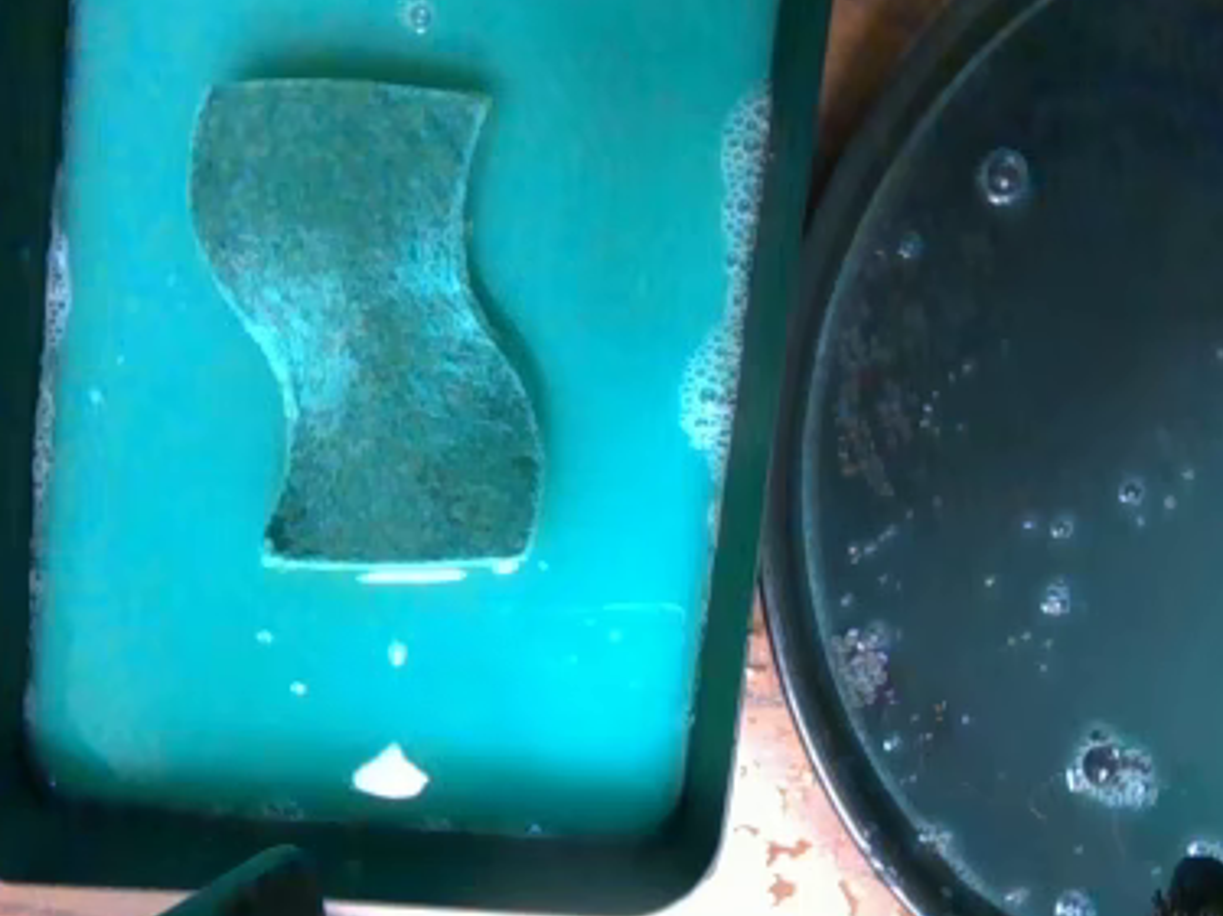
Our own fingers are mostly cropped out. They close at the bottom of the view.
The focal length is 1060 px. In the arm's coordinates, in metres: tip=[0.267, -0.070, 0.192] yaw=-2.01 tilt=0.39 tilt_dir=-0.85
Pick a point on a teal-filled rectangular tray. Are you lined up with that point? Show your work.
Teal-filled rectangular tray: at (50, 839)
Going straight down, the gripper lands at: (622, 585)
Gap right in the image ≈ -0.143 m
Gap up in the image ≈ -0.060 m
Image right, in the arm's axes = (cos(yaw), sin(yaw)) = (cos(-2.01), sin(-2.01)) = (-0.425, -0.905)
Image up, in the arm's axes = (-sin(yaw), cos(yaw)) = (0.905, -0.425)
Move = gap right × image right + gap up × image up = -0.143 × (-0.425, -0.905) + (-0.060) × (0.905, -0.425) = (0.006, 0.155) m
New position = tip + move = (0.267, -0.070) + (0.006, 0.155) = (0.273, 0.085) m
Distance to move = √(0.006² + 0.155²) = 0.155 m
Lined up (within 0.02 m)? 0.155 ≥ 0.02, so no
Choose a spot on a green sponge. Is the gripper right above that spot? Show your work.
Green sponge: at (331, 161)
Going straight down, the gripper lands at: (622, 585)
Gap right in the image ≈ -0.072 m
Gap up in the image ≈ 0.108 m
Image right, in the arm's axes = (cos(yaw), sin(yaw)) = (cos(-2.01), sin(-2.01)) = (-0.425, -0.905)
Image up, in the arm's axes = (-sin(yaw), cos(yaw)) = (0.905, -0.425)
Move = gap right × image right + gap up × image up = -0.072 × (-0.425, -0.905) + 0.108 × (0.905, -0.425) = (0.128, 0.019) m
New position = tip + move = (0.267, -0.070) + (0.128, 0.019) = (0.395, -0.051) m
Distance to move = √(0.128² + 0.019²) = 0.129 m
Lined up (within 0.02 m)? 0.129 ≥ 0.02, so no
